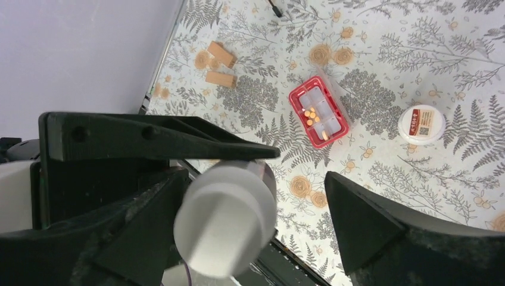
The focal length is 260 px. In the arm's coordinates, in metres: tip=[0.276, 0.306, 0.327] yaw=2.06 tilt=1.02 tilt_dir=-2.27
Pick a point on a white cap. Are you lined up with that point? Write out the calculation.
White cap: at (227, 214)
Going straight down, the gripper lands at: (253, 177)
Error right in the image ~ 0.012 m (measured parallel to the ground, though from here the point appears left of the landing spot)
Error up in the image ~ -0.012 m
Image right, in the arm's axes = (cos(yaw), sin(yaw)) = (cos(2.06), sin(2.06)) = (-0.470, 0.883)
Image up, in the arm's axes = (-sin(yaw), cos(yaw)) = (-0.883, -0.470)
Move = error right * image right + error up * image up = 0.012 * (-0.470, 0.883) + (-0.012) * (-0.883, -0.470) = (0.005, 0.016) m
Target = tip + move = (0.276, 0.306) + (0.005, 0.016) = (0.281, 0.322) m
Distance to move = sqrt(0.005**2 + 0.016**2) = 0.017 m
Lined up (within 0.02 m)? 0.017 < 0.02, so yes
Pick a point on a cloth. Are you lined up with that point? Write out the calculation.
Cloth: at (405, 53)
Going straight down, the gripper lands at: (253, 177)
Error right in the image ~ 0.074 m
Error up in the image ~ 0.165 m
Image right, in the arm's axes = (cos(yaw), sin(yaw)) = (cos(2.06), sin(2.06)) = (-0.470, 0.883)
Image up, in the arm's axes = (-sin(yaw), cos(yaw)) = (-0.883, -0.470)
Move = error right * image right + error up * image up = 0.074 * (-0.470, 0.883) + 0.165 * (-0.883, -0.470) = (-0.180, -0.012) m
Target = tip + move = (0.276, 0.306) + (-0.180, -0.012) = (0.096, 0.294) m
Distance to move = sqrt((-0.180)**2 + (-0.012)**2) = 0.180 m
Lined up (within 0.02 m)? 0.180 >= 0.02, so no
